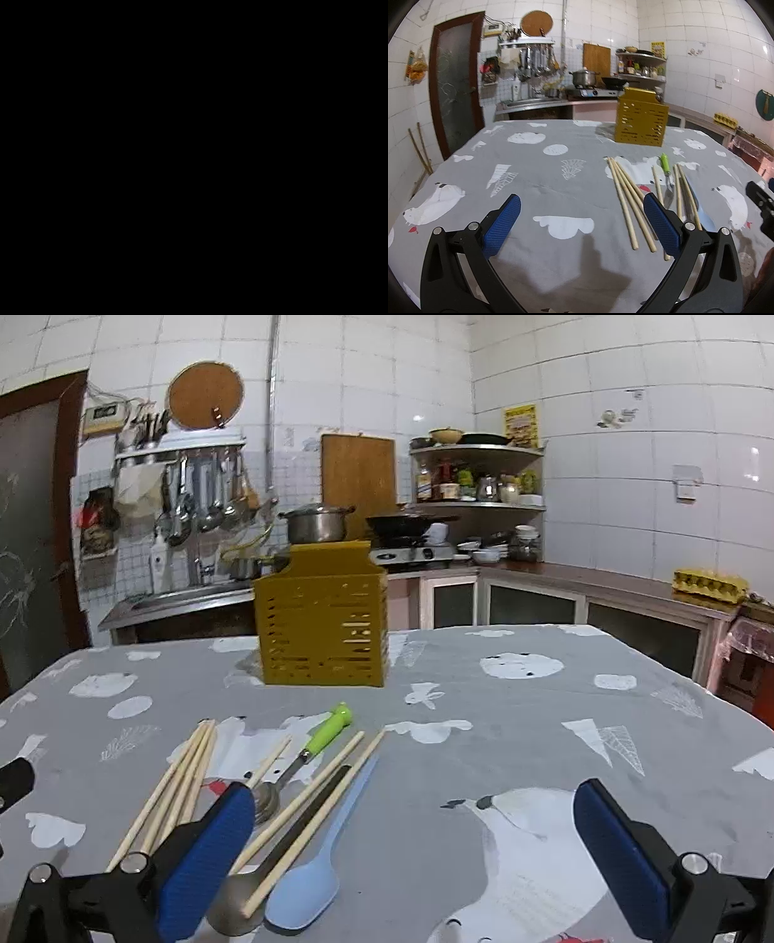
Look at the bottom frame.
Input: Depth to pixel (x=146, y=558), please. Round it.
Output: 1.44 m
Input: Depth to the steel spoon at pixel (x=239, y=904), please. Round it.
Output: 0.15 m
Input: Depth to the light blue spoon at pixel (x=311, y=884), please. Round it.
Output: 0.17 m
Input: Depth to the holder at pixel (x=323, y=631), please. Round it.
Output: 0.44 m
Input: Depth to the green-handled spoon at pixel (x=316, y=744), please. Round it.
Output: 0.31 m
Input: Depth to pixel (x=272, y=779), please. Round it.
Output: 0.27 m
